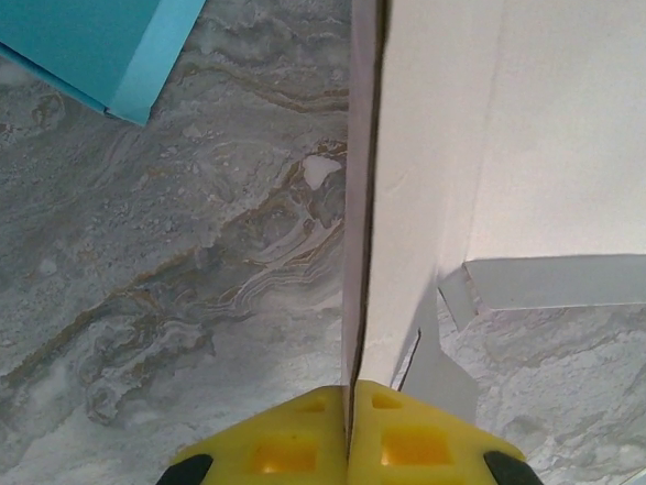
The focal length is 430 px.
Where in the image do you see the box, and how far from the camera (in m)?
(510, 127), 0.221 m

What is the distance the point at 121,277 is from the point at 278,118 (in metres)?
0.14

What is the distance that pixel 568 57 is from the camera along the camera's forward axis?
20.8cm

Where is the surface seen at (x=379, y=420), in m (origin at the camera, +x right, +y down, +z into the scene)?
(0.010, 0.030, 0.072)

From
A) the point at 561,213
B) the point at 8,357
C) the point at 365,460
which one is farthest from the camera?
the point at 8,357

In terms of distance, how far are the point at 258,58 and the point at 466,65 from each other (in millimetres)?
112

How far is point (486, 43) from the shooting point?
0.683 ft

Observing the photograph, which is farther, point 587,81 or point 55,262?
point 55,262

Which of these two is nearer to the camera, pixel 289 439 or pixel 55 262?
pixel 289 439

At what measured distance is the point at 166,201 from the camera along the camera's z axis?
26.1cm

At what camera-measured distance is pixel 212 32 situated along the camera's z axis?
0.24m

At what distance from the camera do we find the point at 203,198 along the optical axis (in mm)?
259

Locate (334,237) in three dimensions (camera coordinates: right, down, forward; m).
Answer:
(0.007, -0.003, 0.259)

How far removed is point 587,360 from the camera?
0.27m

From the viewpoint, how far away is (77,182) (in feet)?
0.86

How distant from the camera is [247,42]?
0.24m

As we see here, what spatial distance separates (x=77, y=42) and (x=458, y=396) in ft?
0.96
